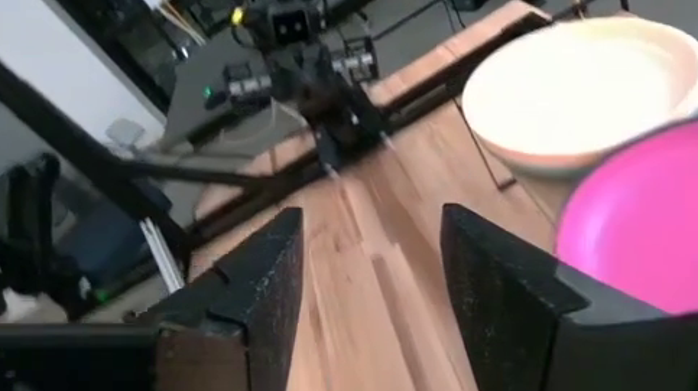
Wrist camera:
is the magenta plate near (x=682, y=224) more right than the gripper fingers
Yes
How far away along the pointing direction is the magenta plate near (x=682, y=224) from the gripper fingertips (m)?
0.170 m.
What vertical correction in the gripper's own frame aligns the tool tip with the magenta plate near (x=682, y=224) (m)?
Down 0.098 m.
